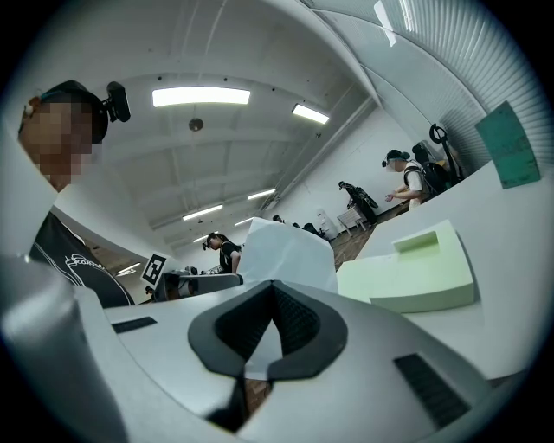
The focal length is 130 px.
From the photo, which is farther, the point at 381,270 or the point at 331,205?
the point at 331,205

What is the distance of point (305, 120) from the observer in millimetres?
3491

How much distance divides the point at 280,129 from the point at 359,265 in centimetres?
409.1

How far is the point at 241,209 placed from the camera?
6.695 meters

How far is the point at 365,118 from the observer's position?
111.75 inches

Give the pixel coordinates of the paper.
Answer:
[289,255]

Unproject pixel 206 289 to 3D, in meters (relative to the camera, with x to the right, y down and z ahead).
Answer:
(-0.115, 0.119, 0.190)

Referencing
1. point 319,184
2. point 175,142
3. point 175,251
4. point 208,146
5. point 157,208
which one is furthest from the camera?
point 175,251

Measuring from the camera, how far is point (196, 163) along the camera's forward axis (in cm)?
308.1

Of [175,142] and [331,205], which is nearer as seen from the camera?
[175,142]

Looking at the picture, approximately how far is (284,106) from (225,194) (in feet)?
12.145

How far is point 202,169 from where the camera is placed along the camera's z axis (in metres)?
3.374

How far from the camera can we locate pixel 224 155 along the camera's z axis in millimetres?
3386

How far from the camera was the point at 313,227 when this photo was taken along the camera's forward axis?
524.3cm

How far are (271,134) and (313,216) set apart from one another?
3602mm

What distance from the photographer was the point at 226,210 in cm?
604.1

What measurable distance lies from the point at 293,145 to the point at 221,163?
2637 millimetres

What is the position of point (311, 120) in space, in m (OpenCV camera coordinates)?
(1.162, -3.148, 3.559)
